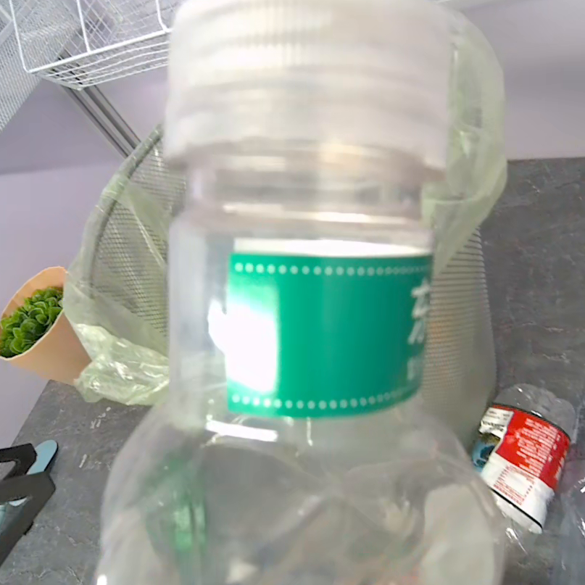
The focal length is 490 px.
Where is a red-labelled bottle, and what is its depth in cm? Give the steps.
Position in the image: (522, 454)
Endpoints: (501, 511), (540, 387)
Apparent size = √((540 − 501)² + (511 − 387)²) = 130 px
Physical size ≈ 9.3 cm
Depth = focal length × physical size ÷ apparent size = 490 × 9.3 ÷ 130 = 35.1 cm
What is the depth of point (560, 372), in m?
0.43
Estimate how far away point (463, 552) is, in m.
0.08
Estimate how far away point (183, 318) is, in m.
0.07
